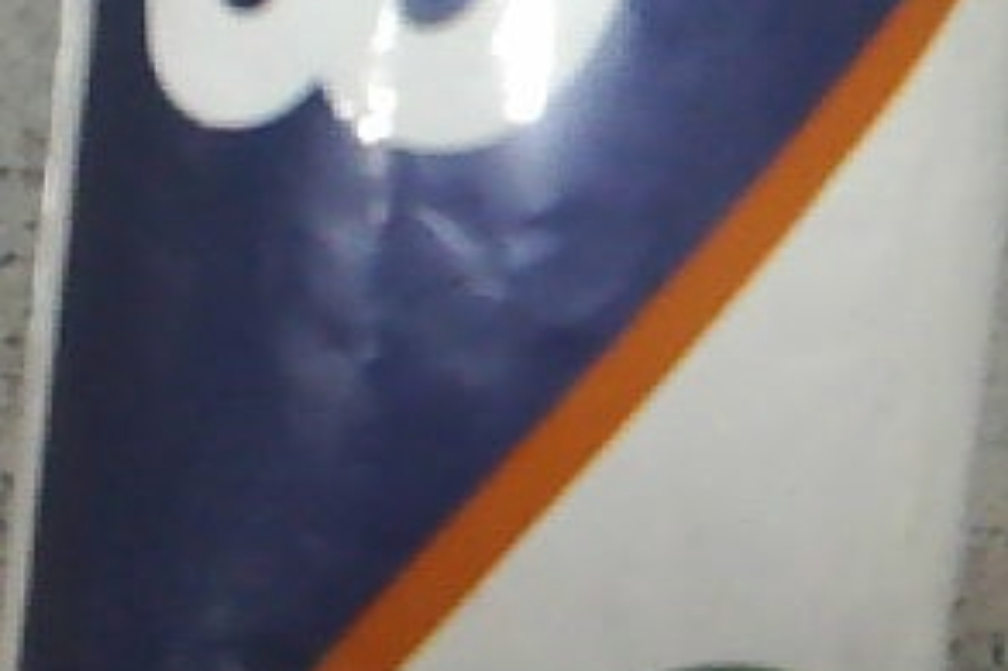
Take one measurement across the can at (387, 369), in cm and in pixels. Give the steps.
True span ~ 5.4 cm
Opposite edges: (36, 333), (970, 431)
Apparent span = sqrt((970 - 36)**2 + (431 - 333)**2) = 939 px
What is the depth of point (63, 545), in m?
0.094
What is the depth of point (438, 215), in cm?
8.4
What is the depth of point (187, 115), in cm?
8.8
